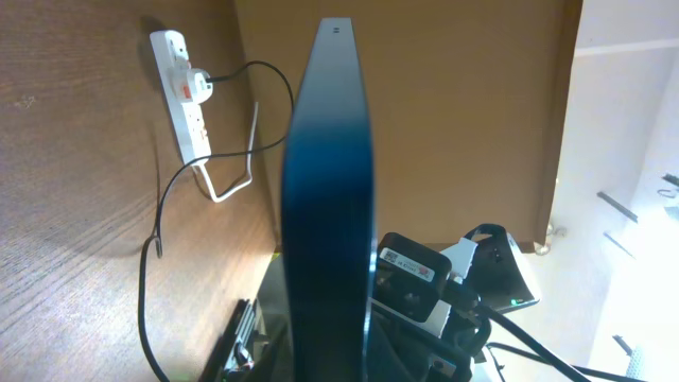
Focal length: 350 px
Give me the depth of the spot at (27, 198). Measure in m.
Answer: 0.305 meters
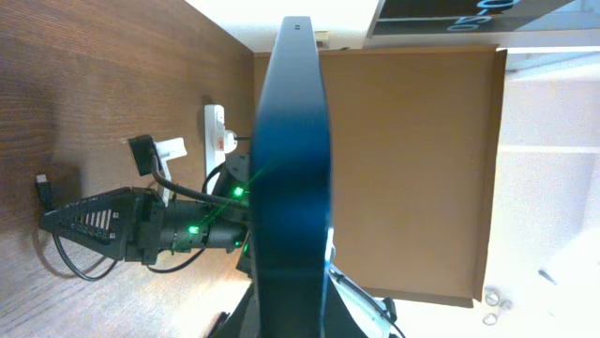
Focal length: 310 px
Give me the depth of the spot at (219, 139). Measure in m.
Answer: 0.665 meters
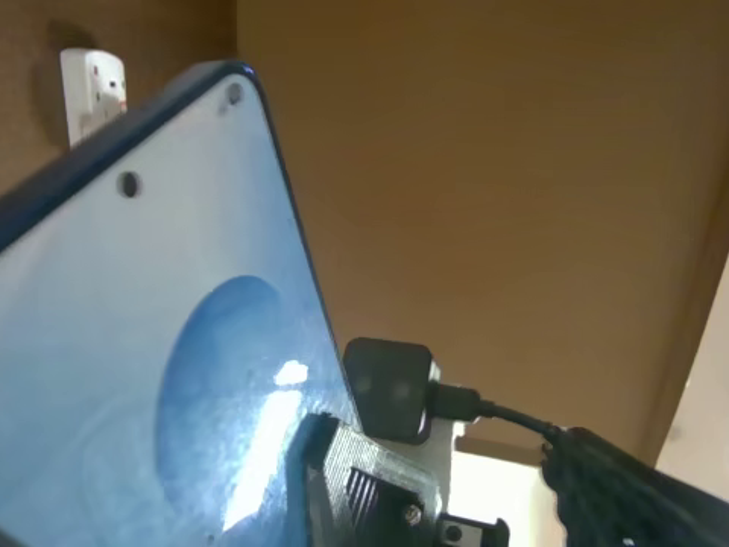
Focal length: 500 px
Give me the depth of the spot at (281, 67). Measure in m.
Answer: 0.785 meters
